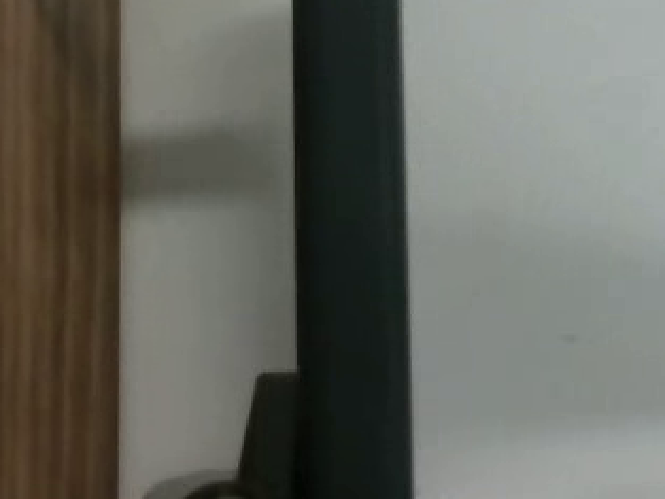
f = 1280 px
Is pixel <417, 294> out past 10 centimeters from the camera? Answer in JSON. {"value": true}
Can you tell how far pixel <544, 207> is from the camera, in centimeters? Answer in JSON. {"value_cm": 23.3}
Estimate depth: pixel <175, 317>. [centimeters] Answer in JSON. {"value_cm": 24.1}
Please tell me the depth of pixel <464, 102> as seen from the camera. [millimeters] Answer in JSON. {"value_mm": 237}
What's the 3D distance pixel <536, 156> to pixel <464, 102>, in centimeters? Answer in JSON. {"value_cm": 1.7}
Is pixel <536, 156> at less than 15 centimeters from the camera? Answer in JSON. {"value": false}
